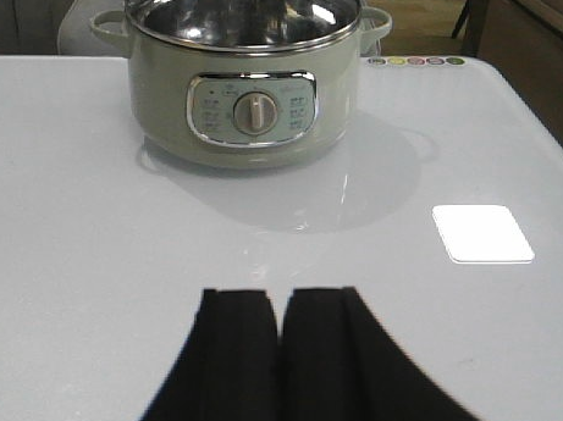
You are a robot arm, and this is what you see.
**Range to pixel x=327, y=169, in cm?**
62.4 centimetres

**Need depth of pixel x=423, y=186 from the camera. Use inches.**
23.9 inches

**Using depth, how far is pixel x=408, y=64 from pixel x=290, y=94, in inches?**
13.8 inches

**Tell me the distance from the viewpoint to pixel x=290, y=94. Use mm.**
536 millimetres

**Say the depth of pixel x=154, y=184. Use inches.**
23.3 inches

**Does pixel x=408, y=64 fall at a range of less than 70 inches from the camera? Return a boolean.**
true

